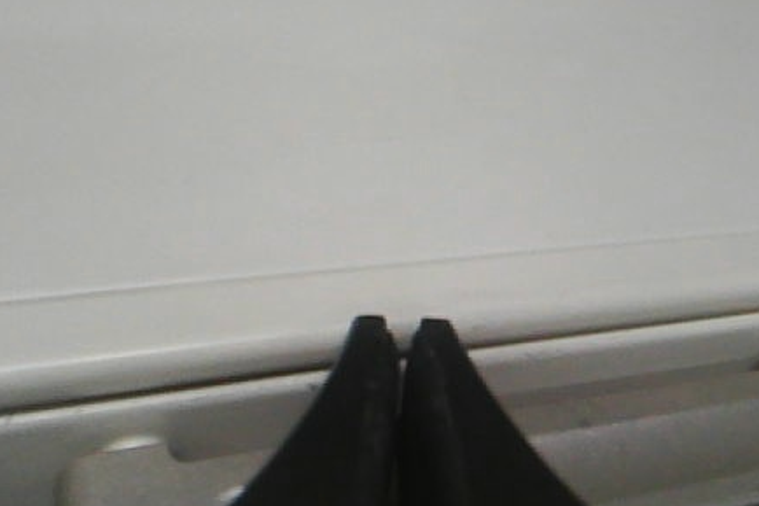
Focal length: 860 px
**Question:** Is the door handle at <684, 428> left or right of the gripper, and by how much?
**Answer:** Maybe 4.5 centimetres to the right.

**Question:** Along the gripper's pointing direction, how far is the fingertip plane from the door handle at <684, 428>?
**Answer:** About 1.5 centimetres, forward only.

